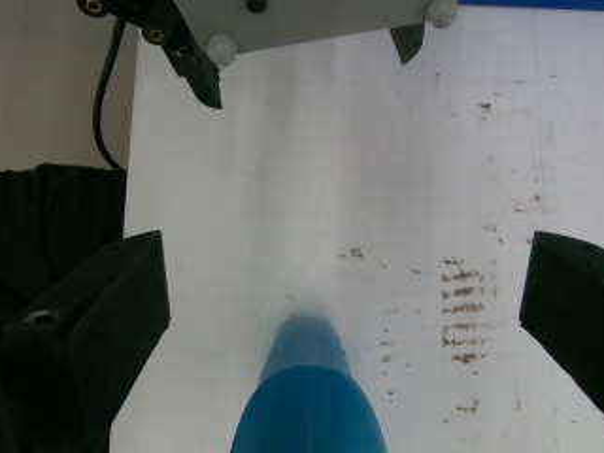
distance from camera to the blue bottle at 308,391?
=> approximately 13.4 cm
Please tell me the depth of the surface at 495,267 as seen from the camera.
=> approximately 28.7 cm
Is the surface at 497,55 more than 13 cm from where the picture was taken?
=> yes
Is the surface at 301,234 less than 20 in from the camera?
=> yes
